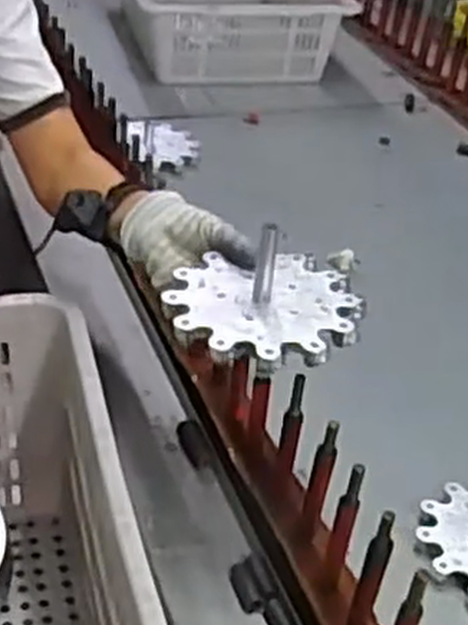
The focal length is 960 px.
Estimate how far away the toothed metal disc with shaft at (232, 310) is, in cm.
73.3
